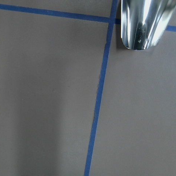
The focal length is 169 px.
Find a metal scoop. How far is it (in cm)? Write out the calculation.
Location: (144, 22)
Edges: (120, 25), (167, 25)
Size in the image = 167 − 120 = 47 px
Actual size ≈ 8.7 cm
Distance = focal length × actual size ÷ size in the image = 169 × 8.7 ÷ 47 = 31.3 cm
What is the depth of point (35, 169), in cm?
36.7
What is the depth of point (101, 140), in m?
0.36
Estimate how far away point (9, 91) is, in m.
0.36
